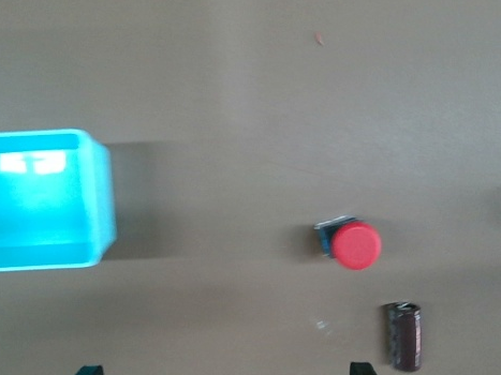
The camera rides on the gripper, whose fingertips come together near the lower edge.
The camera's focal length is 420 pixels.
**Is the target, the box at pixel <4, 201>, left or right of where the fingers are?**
Left, as far as I can tell.

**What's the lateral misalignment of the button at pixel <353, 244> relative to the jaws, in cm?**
Looks like 8.8 centimetres to the right.

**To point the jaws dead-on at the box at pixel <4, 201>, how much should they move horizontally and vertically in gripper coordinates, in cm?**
The gripper should go 22.7 centimetres to the left and 5.6 centimetres up.

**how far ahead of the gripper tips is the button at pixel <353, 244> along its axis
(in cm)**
Around 16.8 centimetres to go.

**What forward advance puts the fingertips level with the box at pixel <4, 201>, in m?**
About 0.231 metres along the axis.

